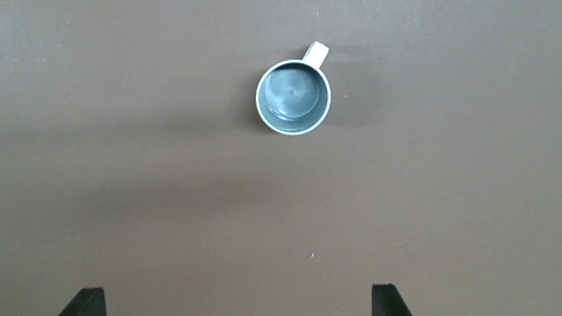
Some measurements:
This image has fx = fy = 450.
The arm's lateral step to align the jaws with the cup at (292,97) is 4.3 centimeters right.
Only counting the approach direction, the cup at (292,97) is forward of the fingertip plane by 42.0 centimeters.
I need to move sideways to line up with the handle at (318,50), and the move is 7.5 centimeters right.
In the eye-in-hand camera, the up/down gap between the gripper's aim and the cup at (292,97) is 5.0 centimeters up.
